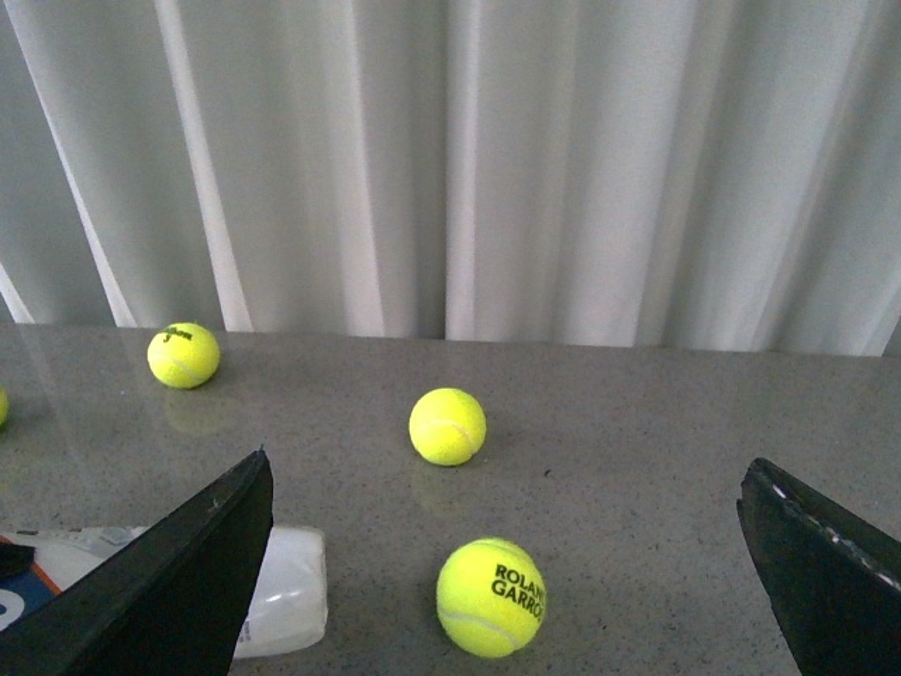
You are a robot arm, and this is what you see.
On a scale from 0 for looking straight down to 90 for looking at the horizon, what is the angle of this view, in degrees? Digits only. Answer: 61
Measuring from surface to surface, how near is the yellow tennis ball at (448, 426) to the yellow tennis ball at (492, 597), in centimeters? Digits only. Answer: 12
